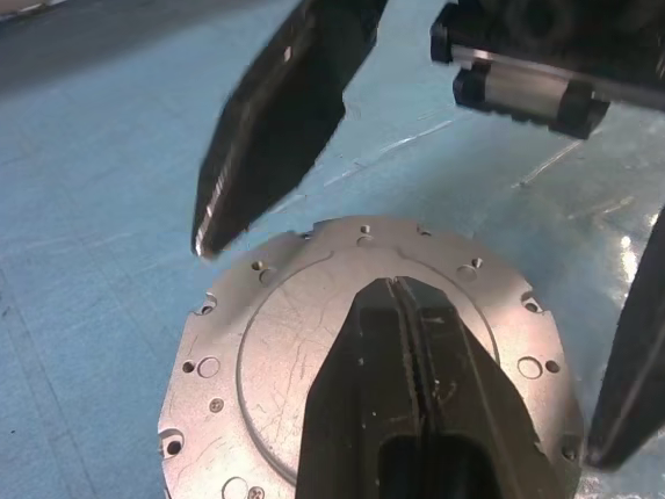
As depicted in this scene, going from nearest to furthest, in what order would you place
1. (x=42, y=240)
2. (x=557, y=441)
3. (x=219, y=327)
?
(x=557, y=441)
(x=219, y=327)
(x=42, y=240)

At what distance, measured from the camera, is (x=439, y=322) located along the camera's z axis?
0.072 metres

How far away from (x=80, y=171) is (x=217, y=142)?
19.7cm

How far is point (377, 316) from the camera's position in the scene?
0.242 ft

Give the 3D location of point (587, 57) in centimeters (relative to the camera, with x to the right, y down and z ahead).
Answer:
(5.5, -4.1, 9.6)

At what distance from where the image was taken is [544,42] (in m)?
0.099

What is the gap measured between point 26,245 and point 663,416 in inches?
9.48

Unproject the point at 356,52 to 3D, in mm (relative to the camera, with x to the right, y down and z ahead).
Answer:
(6, -47, 108)

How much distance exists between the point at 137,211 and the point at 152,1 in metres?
0.331

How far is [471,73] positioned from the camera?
0.112 meters

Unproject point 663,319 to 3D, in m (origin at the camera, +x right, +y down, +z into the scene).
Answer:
(0.048, 0.010, 0.064)

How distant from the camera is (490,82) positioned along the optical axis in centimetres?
11.0

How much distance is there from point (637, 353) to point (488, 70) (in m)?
0.074

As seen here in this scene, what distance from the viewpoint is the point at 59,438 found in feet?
0.464

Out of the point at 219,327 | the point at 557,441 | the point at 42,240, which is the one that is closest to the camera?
the point at 557,441

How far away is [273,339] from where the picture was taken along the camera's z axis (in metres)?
0.109

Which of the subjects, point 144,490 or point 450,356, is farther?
point 144,490

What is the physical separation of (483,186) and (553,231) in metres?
0.038

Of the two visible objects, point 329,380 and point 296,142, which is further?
point 296,142

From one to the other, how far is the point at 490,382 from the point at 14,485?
0.143m

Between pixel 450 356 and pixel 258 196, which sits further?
pixel 258 196

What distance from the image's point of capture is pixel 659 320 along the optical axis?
2.55 inches

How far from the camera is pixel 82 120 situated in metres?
0.289
